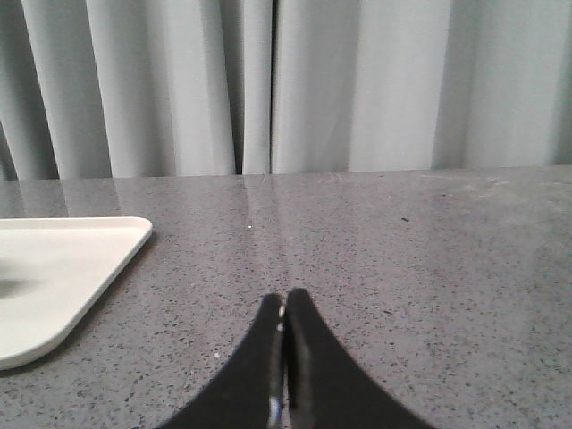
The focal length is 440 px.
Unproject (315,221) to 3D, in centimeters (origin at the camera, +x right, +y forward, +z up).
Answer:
(3.5, 46.6, -1.8)

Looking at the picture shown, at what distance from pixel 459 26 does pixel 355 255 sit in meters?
0.372

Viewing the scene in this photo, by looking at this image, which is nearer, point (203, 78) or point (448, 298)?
point (448, 298)

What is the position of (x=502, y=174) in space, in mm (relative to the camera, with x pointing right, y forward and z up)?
(292, 590, 39)

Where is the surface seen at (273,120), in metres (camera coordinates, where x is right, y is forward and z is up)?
(-0.013, 0.630, 0.120)

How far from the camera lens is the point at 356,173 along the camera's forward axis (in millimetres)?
627

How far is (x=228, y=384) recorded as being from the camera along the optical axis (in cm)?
7.3

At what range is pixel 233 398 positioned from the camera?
0.068 m

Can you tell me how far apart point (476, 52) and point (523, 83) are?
0.247ft

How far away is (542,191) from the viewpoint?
0.521 m

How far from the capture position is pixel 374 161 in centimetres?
66.6

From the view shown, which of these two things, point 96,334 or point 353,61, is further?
point 353,61

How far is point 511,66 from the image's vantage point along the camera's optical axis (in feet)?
1.981

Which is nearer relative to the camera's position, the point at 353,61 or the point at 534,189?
the point at 534,189

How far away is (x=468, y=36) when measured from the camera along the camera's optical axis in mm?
591

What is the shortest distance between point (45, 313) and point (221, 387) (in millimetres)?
297

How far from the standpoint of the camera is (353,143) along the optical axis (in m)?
0.671

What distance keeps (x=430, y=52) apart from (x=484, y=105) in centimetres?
12.3

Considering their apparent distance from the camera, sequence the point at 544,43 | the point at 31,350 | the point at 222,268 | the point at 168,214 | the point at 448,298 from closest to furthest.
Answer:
the point at 31,350, the point at 448,298, the point at 222,268, the point at 168,214, the point at 544,43

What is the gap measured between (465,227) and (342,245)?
127 millimetres

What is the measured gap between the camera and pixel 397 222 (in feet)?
1.487

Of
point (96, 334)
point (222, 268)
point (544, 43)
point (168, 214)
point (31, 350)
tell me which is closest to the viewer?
point (31, 350)

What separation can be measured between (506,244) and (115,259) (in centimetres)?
34.6
